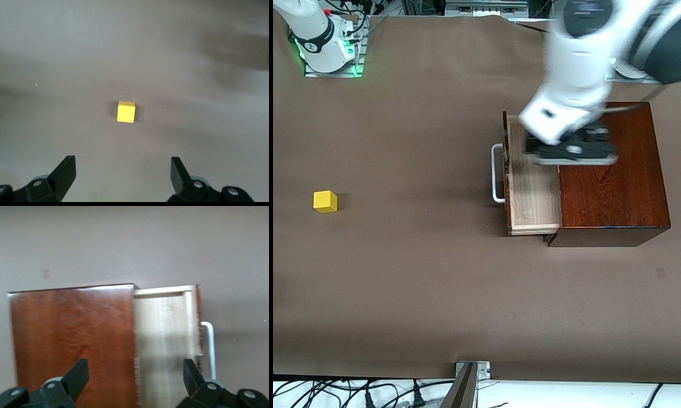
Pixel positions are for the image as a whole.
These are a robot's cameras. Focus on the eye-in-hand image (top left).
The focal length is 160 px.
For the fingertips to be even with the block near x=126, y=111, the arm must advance 31cm.
